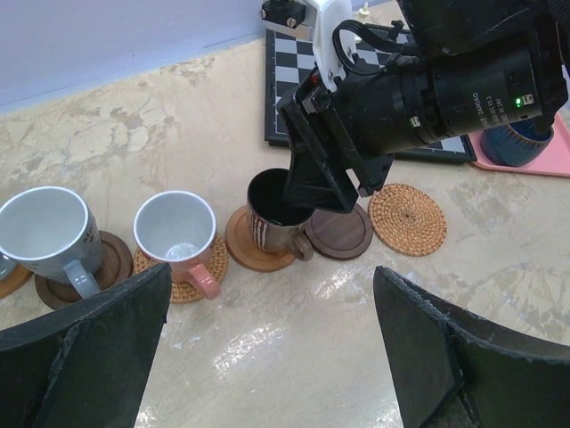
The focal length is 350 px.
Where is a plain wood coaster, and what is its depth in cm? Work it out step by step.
Pixel: (242, 249)
Endpoints: (229, 221), (276, 270)
Size in pixels = √((276 − 229)² + (270 − 221)²) = 68 px
Real size ≈ 8.0 cm
Depth = focal length × real size / size in pixels = 350 × 8.0 / 68 = 41.2 cm
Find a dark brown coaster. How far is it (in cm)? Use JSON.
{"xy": [58, 294], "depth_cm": 33.4}
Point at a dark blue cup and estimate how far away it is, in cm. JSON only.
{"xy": [513, 144], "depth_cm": 49.8}
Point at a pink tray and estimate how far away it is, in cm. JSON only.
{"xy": [553, 162], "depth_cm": 56.3}
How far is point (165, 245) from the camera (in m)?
0.354
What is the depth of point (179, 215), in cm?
33.0
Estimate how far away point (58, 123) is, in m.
0.442
